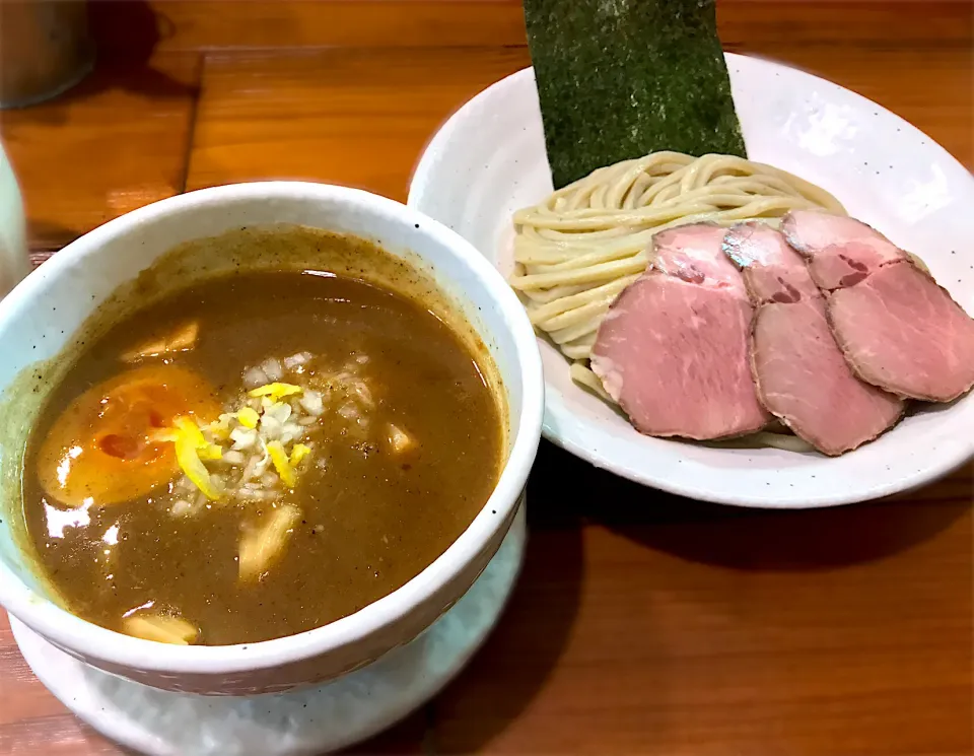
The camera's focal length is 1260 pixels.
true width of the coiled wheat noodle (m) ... 0.126
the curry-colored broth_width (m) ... 0.130
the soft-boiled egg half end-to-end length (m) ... 0.054
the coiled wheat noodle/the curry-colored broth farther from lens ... coiled wheat noodle
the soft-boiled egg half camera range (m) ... 0.352
